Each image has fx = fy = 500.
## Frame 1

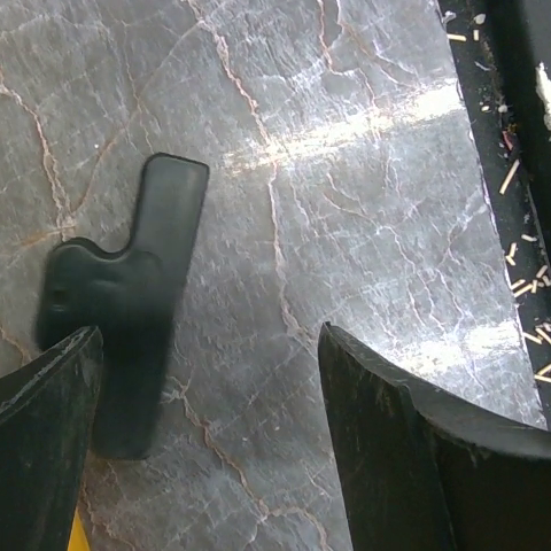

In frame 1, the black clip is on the left.
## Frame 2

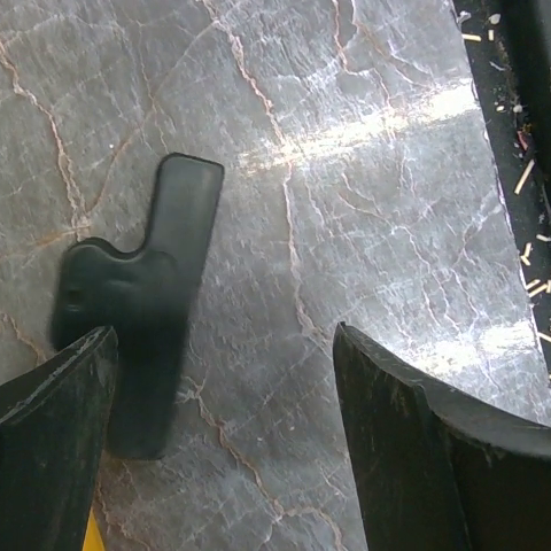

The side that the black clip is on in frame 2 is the left.
